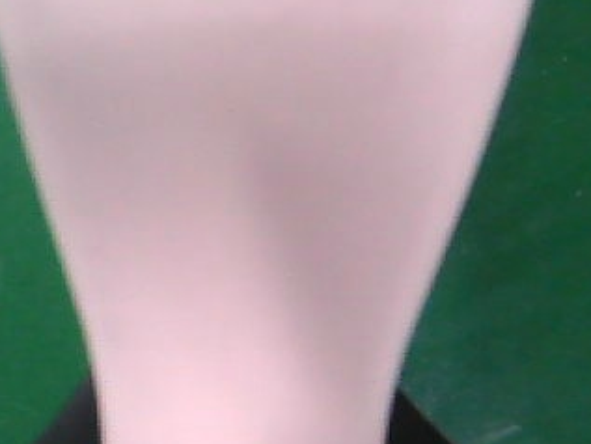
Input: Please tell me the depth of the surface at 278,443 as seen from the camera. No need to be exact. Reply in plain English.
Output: Roughly 88 mm from the viewpoint.
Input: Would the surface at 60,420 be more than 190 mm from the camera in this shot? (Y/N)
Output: N
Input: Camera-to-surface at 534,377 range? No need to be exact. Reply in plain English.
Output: Its depth is about 211 mm.
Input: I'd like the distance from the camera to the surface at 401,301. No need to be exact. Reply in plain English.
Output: The depth is 84 mm.
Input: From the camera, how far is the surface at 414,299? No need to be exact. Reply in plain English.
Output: Roughly 86 mm.
